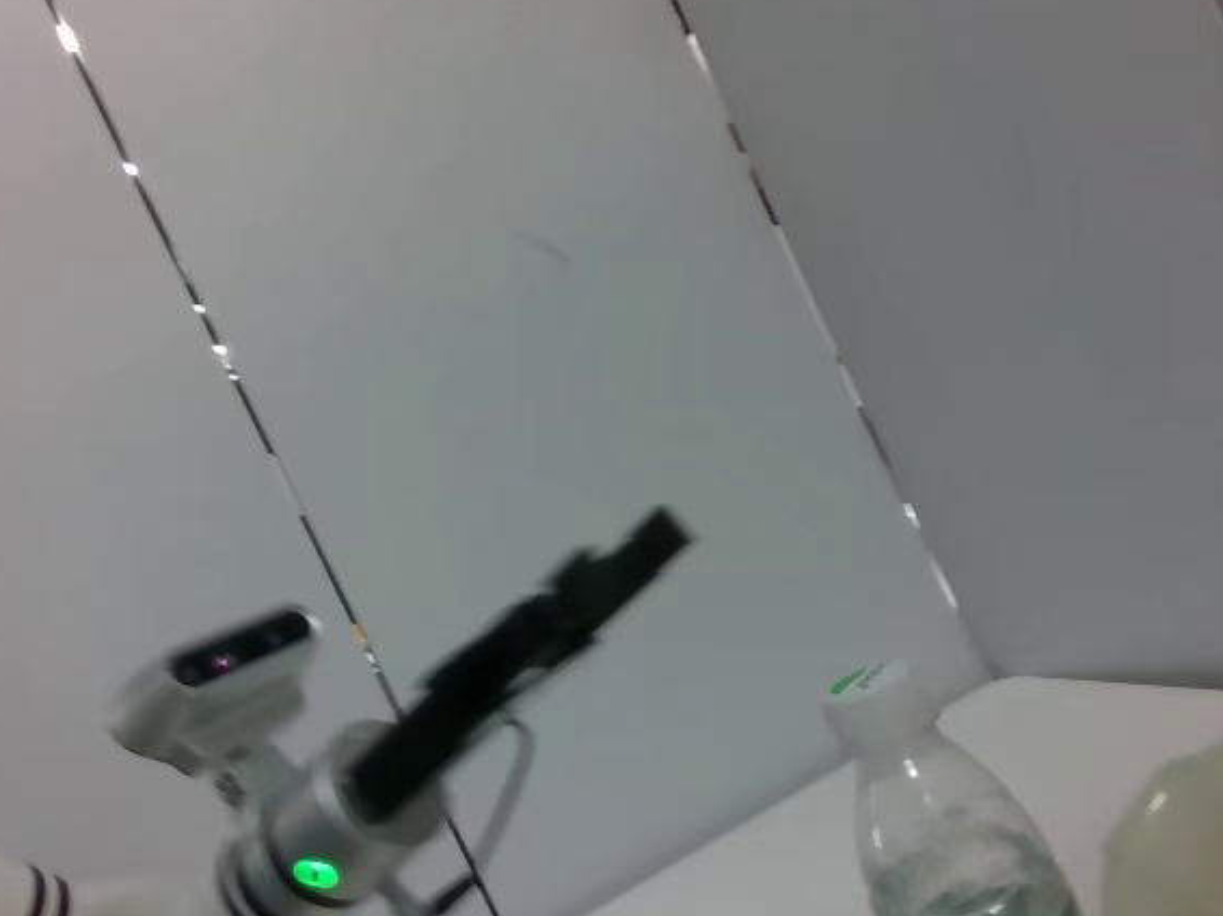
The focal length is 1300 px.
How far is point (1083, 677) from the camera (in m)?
0.890
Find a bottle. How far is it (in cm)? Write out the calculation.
Location: (975, 912)
Opposite edges: (871, 898), (1033, 827)
Size in pixels = sqrt((1033 - 871)^2 + (898 - 827)^2) = 177 px
Actual size ≈ 5.5 cm
Distance from the camera = focal length * actual size / size in pixels = 1300 * 5.5 / 177 = 40.4 cm
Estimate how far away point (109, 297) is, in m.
0.841
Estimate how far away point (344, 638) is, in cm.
86.5
